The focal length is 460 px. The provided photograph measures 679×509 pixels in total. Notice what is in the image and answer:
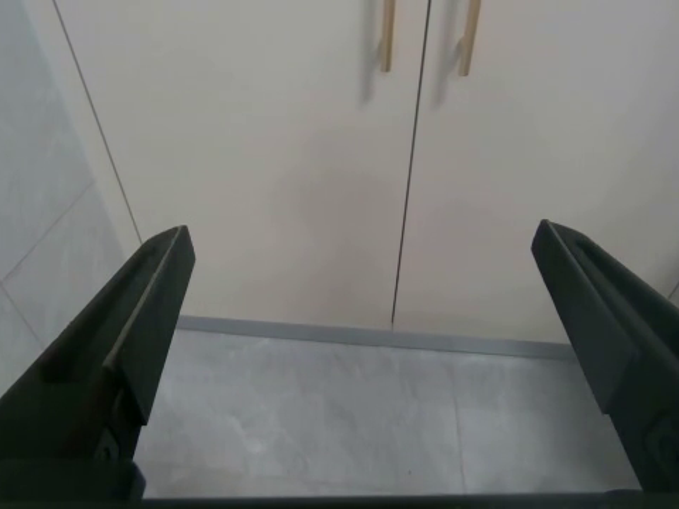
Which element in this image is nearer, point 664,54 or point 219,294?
point 664,54

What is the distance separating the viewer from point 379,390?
0.82 metres

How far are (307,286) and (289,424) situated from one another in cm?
24.3

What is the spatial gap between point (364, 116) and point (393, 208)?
0.457ft

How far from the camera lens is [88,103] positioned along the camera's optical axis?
546 millimetres

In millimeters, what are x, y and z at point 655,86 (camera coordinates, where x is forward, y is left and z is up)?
(498, -341, 181)

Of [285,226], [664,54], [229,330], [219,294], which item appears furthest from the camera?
[229,330]

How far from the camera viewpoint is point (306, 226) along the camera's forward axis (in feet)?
2.16

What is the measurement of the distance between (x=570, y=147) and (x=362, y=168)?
0.820 feet

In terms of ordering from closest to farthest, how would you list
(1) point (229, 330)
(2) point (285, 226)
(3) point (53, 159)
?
1. (3) point (53, 159)
2. (2) point (285, 226)
3. (1) point (229, 330)

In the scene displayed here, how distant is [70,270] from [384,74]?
0.47 metres

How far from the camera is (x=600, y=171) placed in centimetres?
57.0

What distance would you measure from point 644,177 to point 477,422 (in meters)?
0.46

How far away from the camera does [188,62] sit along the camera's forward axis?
50.9 cm

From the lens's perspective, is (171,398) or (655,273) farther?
(171,398)

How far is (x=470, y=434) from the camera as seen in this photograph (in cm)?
77.0

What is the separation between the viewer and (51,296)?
0.57 meters

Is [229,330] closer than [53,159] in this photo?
No

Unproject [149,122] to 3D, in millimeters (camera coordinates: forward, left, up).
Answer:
(559, 233, 162)

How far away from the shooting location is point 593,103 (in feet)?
1.69

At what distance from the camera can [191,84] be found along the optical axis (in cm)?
52.6

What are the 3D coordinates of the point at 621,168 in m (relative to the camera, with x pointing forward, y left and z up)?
(0.565, -0.346, 0.105)

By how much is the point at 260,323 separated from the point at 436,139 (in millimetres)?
493
